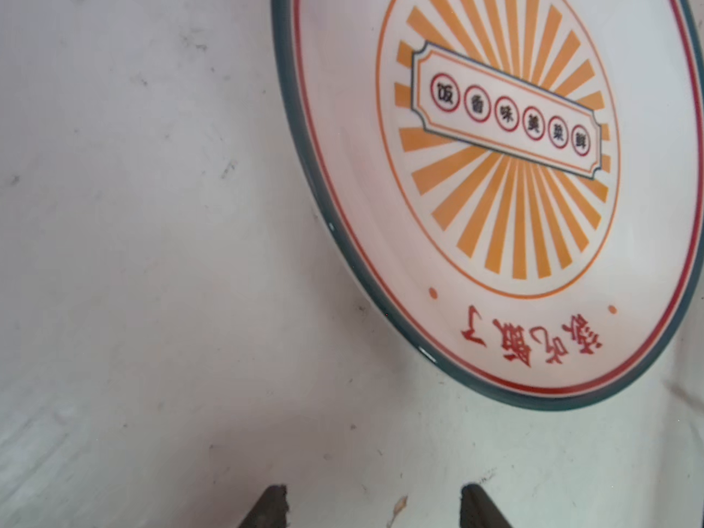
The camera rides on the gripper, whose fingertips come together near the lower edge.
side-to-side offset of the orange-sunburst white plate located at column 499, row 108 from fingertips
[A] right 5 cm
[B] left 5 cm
A
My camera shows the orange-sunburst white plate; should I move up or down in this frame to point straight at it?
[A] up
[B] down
A
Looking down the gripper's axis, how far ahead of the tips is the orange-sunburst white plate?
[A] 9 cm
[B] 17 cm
A
